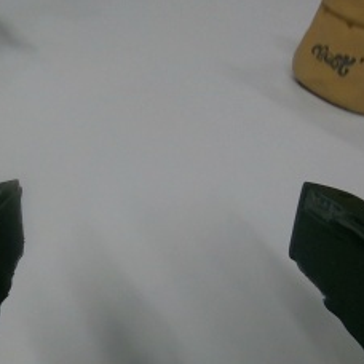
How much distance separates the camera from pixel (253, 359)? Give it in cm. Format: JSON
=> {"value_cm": 14.6}
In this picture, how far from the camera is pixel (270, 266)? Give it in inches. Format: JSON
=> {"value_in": 7.0}
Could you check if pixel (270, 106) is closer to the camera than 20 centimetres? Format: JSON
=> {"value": false}
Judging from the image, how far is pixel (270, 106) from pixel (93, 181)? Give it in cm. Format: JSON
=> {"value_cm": 14.6}
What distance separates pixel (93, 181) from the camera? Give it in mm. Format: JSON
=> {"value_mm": 213}
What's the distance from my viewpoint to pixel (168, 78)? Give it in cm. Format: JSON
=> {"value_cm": 30.2}
